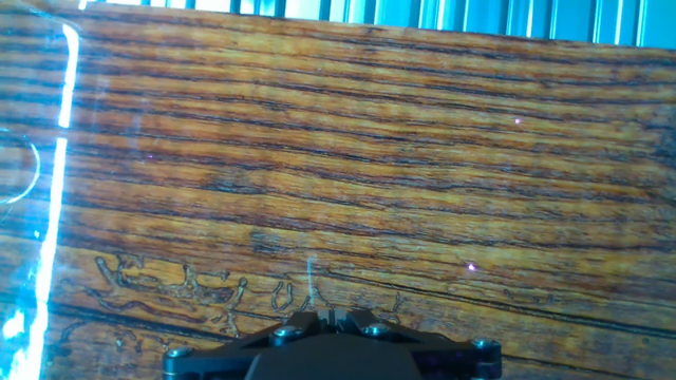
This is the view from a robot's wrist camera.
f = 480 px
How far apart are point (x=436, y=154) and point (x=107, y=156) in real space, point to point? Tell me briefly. 290 millimetres or so.
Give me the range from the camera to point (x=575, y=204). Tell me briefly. Depth: 422 millimetres.
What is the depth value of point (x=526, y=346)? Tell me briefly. 421 millimetres from the camera.
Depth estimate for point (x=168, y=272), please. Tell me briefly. Depth: 419 millimetres.
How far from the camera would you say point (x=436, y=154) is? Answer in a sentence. I'd estimate 422 millimetres.
